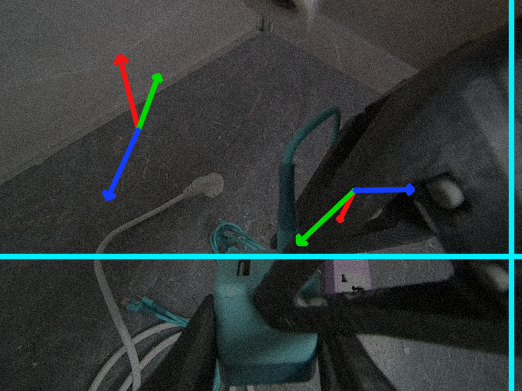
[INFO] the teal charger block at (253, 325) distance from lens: 0.082 meters
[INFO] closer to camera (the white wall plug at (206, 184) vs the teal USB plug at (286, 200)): the teal USB plug
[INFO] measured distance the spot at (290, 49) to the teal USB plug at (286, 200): 0.614 meters
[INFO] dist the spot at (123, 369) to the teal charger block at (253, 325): 0.247 meters
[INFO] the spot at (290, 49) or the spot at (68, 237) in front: the spot at (68, 237)
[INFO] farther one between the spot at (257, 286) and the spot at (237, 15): the spot at (237, 15)
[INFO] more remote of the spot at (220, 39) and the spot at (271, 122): the spot at (220, 39)
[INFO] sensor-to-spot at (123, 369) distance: 0.242 meters
